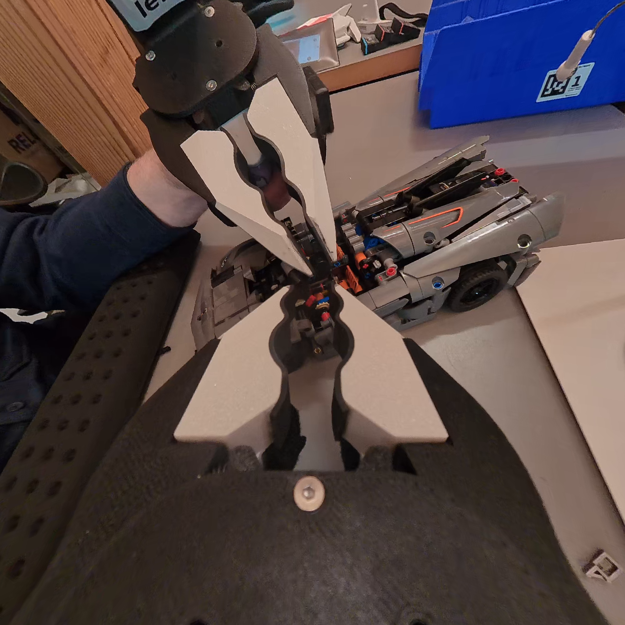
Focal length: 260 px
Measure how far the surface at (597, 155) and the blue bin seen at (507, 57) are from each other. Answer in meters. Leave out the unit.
0.141

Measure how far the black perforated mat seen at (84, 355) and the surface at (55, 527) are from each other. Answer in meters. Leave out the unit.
0.145

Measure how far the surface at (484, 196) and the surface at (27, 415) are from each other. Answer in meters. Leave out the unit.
0.443

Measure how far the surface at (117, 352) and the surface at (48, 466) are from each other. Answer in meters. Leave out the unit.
0.097

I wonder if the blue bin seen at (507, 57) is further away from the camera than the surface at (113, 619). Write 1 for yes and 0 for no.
1

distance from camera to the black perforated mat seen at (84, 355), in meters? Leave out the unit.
0.264

